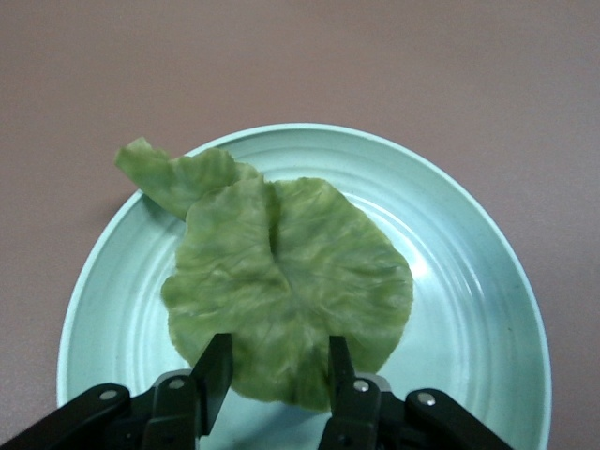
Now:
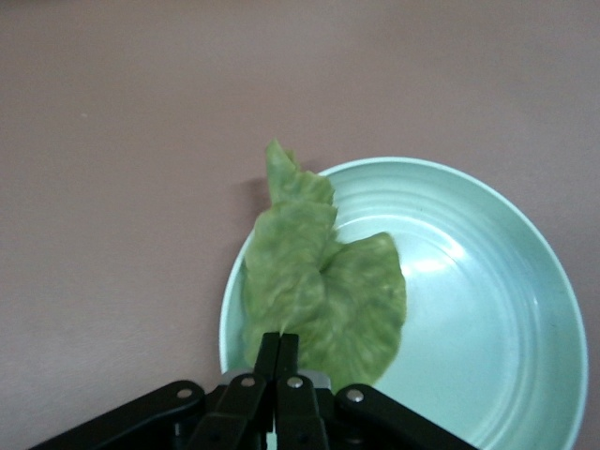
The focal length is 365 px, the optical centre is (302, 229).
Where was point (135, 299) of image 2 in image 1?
out of view
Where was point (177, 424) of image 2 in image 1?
on the gripper
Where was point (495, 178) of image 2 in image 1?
[448, 153]
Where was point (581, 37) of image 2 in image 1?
[527, 18]
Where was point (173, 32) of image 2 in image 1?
out of view
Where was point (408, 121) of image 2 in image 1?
[348, 92]
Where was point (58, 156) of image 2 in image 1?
out of view
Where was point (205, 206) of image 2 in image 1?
[101, 183]
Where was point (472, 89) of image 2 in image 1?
[418, 62]
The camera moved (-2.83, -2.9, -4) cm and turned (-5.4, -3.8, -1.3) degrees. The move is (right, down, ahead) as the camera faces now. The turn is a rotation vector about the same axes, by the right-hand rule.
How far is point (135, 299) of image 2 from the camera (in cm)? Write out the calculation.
Same point in image 1: out of view, so can't triangulate
Depth: about 21.0 cm
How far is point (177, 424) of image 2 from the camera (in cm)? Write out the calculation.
Same point in image 1: it moves with the camera, so can't triangulate
Depth: about 10.4 cm
